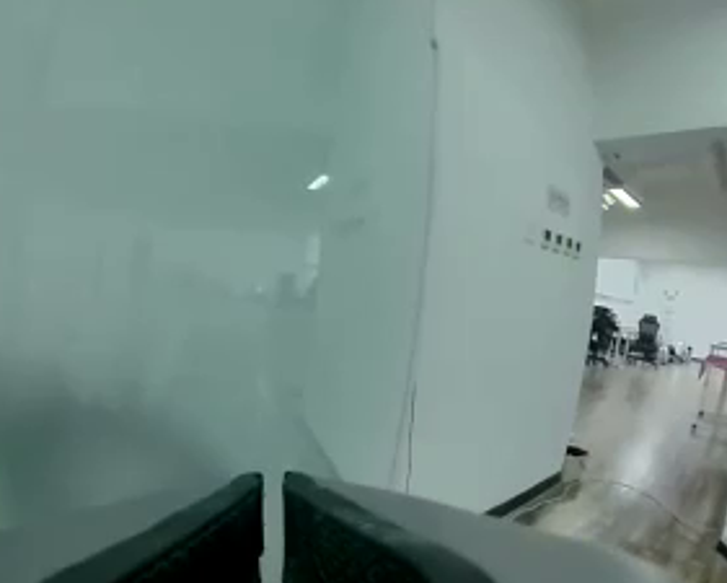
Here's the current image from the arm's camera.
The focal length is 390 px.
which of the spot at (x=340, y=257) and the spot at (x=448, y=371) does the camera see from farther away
the spot at (x=448, y=371)

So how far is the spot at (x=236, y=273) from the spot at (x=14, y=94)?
67.9cm

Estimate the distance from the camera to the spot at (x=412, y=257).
127.0cm

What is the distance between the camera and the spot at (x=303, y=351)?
109.1cm

